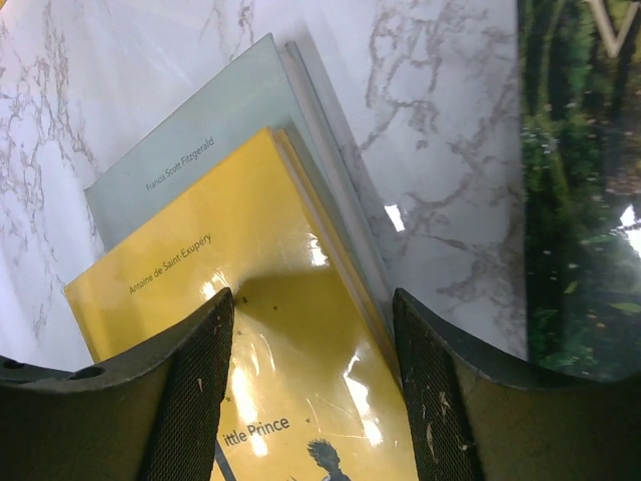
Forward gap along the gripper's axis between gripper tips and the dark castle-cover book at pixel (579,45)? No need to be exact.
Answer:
3 centimeters
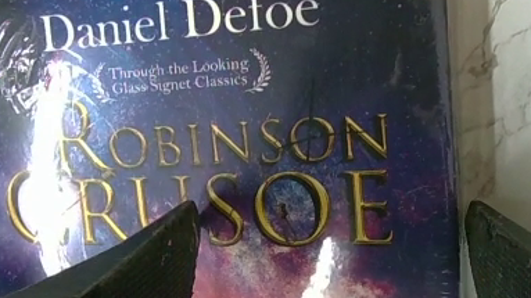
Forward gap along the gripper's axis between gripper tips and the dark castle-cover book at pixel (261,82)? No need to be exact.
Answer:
2 centimeters
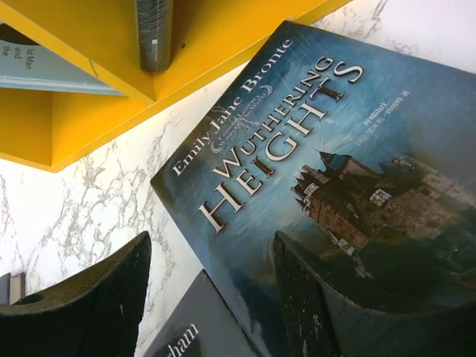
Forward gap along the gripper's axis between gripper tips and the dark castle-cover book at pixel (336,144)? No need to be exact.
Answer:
4 centimeters
